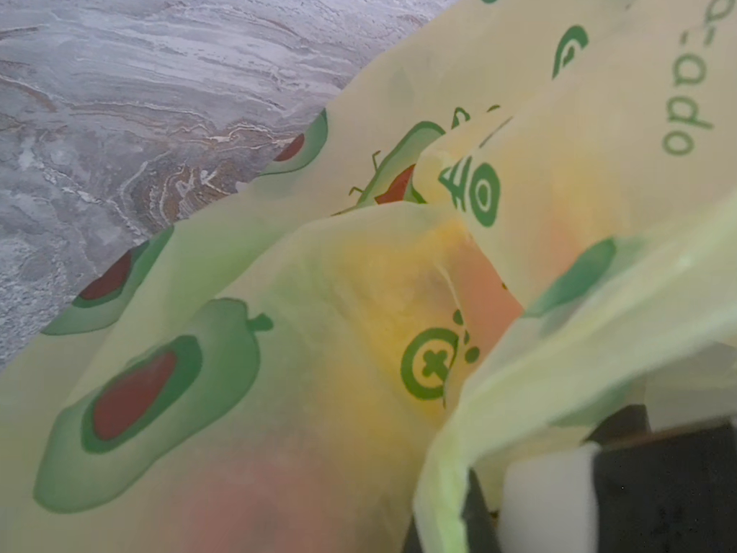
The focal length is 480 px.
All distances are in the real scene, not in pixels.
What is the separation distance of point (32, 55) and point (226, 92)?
0.092m

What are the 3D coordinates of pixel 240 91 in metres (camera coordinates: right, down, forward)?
(-0.071, -0.099, 0.284)

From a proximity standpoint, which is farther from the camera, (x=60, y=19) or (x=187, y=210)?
(x=60, y=19)

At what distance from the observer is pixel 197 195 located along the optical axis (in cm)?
26.0

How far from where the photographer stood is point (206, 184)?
0.263 meters

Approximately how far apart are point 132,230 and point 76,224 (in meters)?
0.023

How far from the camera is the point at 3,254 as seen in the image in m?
0.238

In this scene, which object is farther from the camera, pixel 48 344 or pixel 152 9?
pixel 152 9

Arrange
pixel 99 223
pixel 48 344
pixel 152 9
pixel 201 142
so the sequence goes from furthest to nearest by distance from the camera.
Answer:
pixel 152 9, pixel 201 142, pixel 99 223, pixel 48 344

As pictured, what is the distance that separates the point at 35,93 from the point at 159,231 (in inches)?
3.66

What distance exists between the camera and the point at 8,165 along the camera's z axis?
251 mm

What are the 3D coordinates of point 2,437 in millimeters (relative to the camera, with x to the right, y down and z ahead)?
(-130, 53, 212)

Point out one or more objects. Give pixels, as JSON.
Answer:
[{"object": "bag", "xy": [186, 390]}]

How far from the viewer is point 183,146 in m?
0.268

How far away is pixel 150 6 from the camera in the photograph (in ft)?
0.964

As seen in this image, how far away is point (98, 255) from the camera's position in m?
0.243

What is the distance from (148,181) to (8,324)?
7.7 centimetres

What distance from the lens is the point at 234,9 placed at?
304mm
